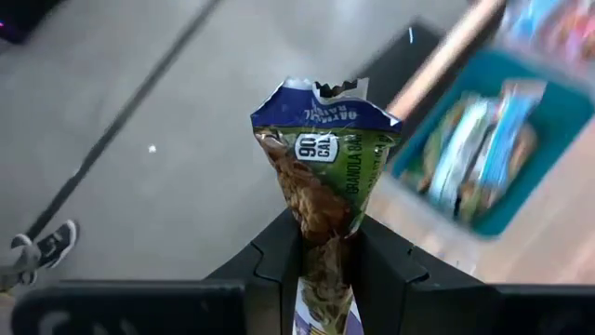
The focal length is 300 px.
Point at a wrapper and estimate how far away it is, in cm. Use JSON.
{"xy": [482, 140], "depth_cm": 35.1}
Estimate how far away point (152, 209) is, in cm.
139.7
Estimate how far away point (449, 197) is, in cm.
36.2
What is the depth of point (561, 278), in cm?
34.3
